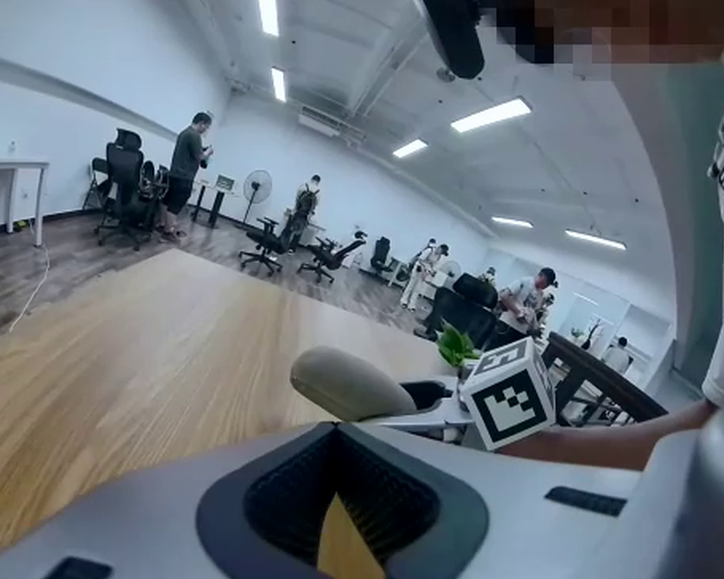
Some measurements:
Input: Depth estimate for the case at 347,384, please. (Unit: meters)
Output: 0.24 m
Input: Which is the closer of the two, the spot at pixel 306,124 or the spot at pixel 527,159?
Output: The spot at pixel 527,159
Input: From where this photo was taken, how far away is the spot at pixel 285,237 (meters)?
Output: 2.95 m
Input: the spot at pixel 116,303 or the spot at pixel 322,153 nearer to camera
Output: The spot at pixel 116,303
